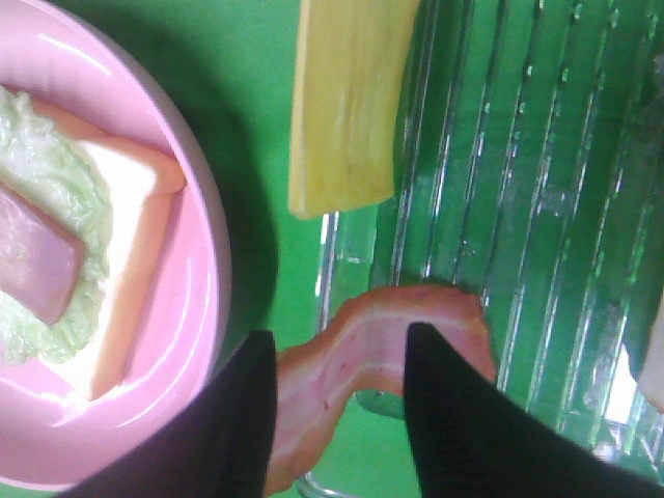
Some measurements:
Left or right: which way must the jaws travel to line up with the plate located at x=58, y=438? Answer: Left.
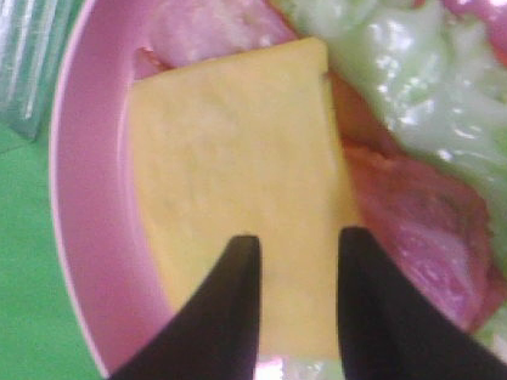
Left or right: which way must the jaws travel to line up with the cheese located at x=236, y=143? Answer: Left.
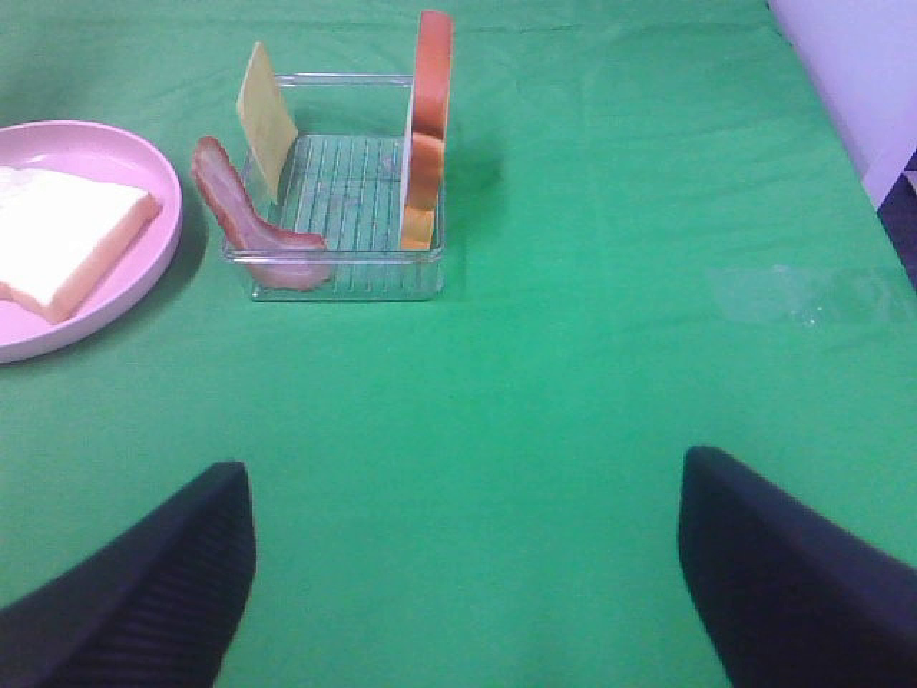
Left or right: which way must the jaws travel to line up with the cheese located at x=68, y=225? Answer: Left.
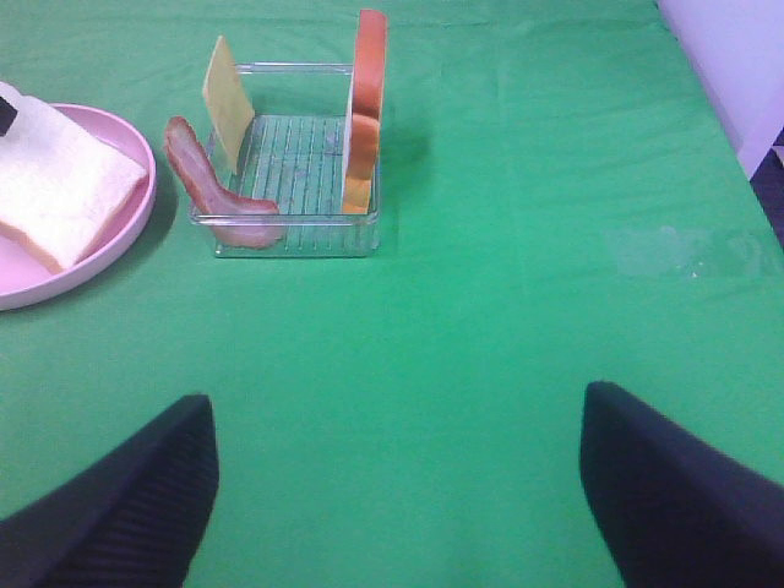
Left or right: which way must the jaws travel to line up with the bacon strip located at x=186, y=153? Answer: Left.
